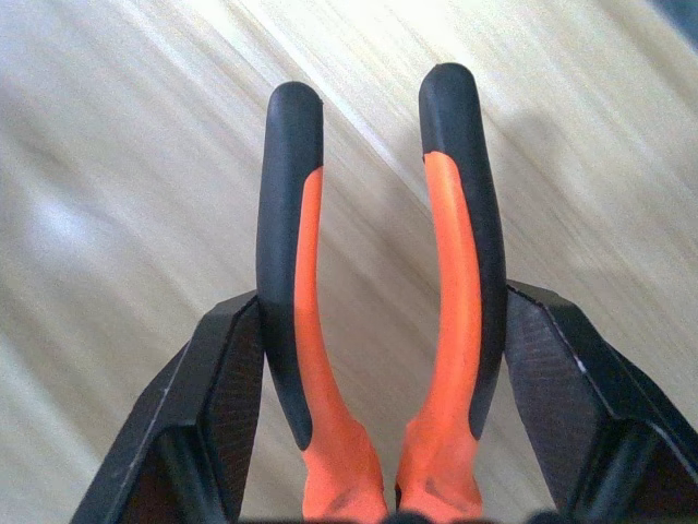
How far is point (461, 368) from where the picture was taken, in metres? 0.083 metres
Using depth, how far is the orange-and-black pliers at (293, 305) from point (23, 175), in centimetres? 11.6 centimetres
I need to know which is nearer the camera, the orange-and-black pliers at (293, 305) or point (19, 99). The orange-and-black pliers at (293, 305)
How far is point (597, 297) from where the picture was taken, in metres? 0.139 metres
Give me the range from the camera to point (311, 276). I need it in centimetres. 8.8 centimetres
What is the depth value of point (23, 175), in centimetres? 14.0 centimetres
